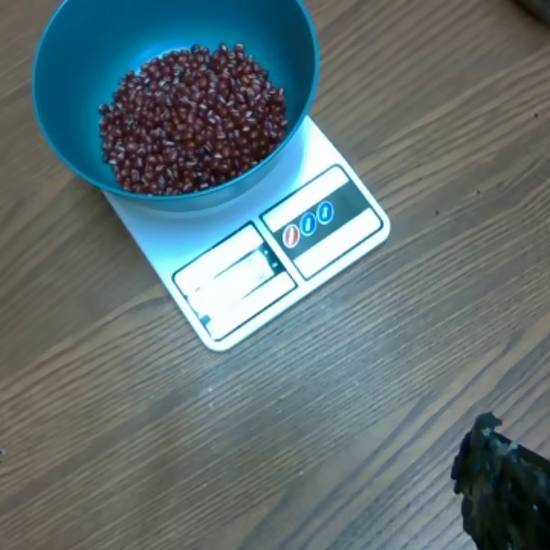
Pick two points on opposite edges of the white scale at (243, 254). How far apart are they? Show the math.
Real size ≈ 15.3 cm
Opposite edges: (159, 277), (341, 156)
Size in pixels = √((341 - 159)² + (277 - 156)²) = 219 px
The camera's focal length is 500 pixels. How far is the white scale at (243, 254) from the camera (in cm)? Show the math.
Depth = focal length × real size / size in pixels = 500 × 15.3 / 219 = 34.9 cm
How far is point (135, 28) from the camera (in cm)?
34.3
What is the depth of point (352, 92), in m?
0.385
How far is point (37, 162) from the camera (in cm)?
39.7
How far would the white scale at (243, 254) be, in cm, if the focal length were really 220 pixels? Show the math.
Depth = focal length × real size / size in pixels = 220 × 15.3 / 219 = 15.4 cm
